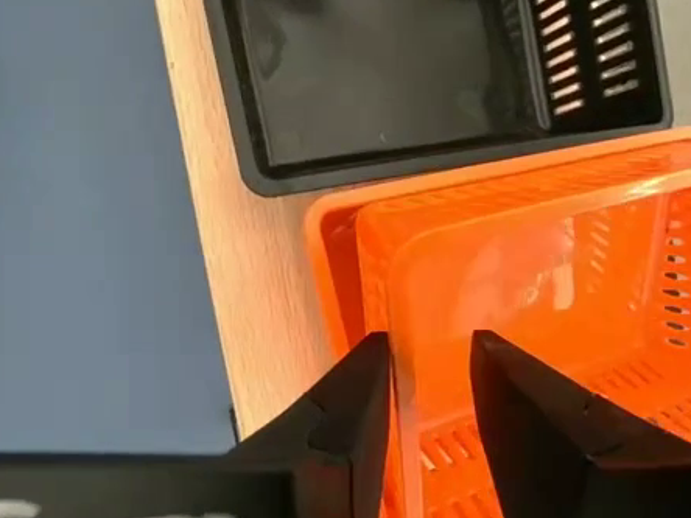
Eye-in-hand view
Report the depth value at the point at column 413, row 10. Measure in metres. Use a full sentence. The point at column 413, row 10 sits 0.207 metres from the camera.
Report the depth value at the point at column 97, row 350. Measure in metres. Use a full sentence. The point at column 97, row 350 sits 0.312 metres from the camera.
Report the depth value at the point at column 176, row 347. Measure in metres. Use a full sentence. The point at column 176, row 347 sits 0.325 metres from the camera.
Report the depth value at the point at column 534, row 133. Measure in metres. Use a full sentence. The point at column 534, row 133 sits 0.223 metres from the camera.
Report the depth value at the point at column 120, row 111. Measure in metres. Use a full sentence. The point at column 120, row 111 sits 0.316 metres from the camera.
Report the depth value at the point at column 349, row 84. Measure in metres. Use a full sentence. The point at column 349, row 84 sits 0.200 metres from the camera.
